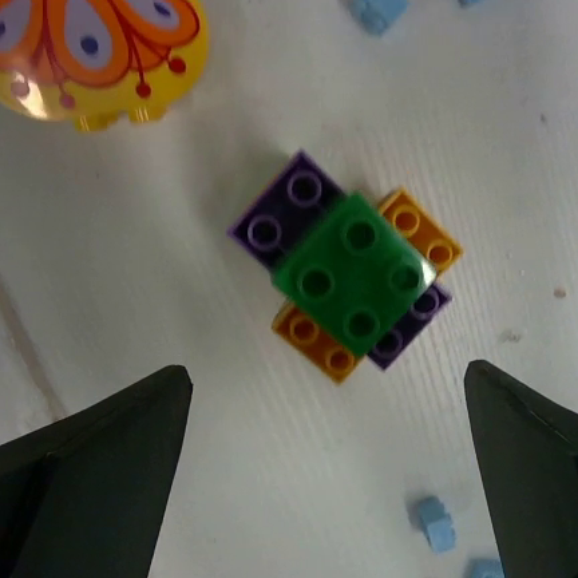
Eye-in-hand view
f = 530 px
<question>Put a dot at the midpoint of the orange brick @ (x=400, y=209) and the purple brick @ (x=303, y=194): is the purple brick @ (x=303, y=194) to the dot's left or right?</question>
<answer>left</answer>
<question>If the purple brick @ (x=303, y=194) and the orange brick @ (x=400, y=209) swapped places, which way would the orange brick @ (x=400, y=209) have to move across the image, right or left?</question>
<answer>left</answer>
